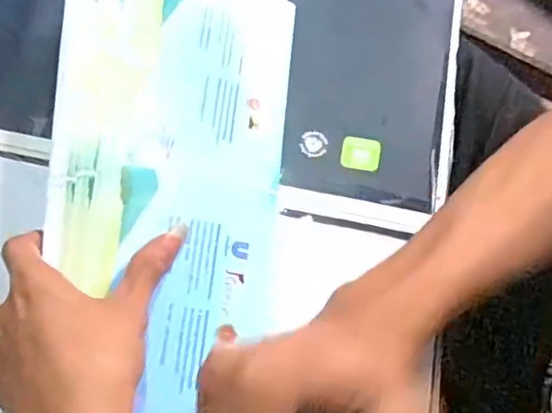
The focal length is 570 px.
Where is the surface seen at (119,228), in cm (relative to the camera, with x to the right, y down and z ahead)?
(-9.6, 1.3, 34.2)

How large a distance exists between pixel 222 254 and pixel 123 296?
2.76 inches

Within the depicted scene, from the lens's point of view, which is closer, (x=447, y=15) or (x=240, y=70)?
(x=240, y=70)

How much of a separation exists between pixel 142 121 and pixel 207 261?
0.330 feet

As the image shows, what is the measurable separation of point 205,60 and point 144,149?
0.078 metres

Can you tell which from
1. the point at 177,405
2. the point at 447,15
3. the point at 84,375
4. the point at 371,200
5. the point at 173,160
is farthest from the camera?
the point at 447,15

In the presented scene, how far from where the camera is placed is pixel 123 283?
31.5 cm

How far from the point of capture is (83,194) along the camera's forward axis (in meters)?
0.345

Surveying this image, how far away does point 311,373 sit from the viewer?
222 mm

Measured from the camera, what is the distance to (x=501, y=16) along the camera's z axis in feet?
4.792

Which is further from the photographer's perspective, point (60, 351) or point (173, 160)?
point (173, 160)

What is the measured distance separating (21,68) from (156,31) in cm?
11.8

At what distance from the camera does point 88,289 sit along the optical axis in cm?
32.2

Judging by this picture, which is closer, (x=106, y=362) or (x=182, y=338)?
(x=106, y=362)

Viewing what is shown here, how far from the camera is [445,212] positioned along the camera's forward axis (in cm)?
31.6

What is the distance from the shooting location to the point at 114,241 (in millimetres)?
338

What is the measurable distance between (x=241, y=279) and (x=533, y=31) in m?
1.356

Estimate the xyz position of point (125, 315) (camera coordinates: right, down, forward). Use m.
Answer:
(-0.080, 0.058, 0.299)

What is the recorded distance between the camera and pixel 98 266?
330mm

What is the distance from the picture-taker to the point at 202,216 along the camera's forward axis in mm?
356

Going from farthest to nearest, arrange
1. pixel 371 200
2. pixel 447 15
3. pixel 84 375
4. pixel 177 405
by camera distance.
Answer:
pixel 447 15, pixel 371 200, pixel 177 405, pixel 84 375

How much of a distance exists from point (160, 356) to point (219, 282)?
5.5 cm

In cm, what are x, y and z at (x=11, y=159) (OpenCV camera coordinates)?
(-18.7, -3.3, 39.0)
